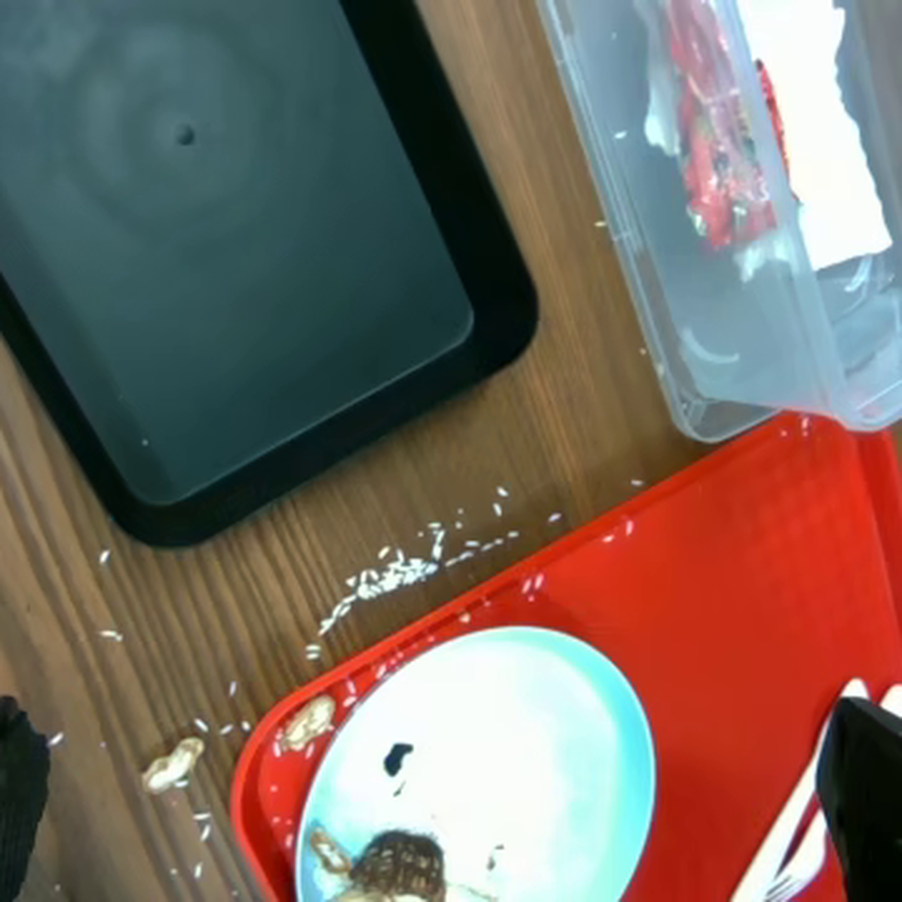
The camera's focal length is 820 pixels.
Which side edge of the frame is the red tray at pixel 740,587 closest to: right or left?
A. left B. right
B. right
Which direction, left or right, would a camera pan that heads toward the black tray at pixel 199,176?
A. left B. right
A. left
